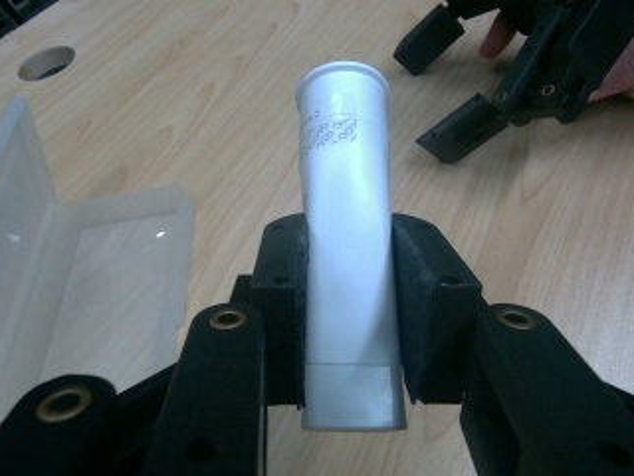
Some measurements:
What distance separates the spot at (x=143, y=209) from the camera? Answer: approx. 24.1 cm
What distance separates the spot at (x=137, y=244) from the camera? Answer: approx. 23.2 cm
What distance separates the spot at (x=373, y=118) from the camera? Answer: approx. 11.7 cm
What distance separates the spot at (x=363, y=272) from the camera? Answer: approx. 9.5 cm
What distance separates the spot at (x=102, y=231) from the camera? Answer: approx. 24.0 cm
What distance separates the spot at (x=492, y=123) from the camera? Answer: approx. 20.9 cm
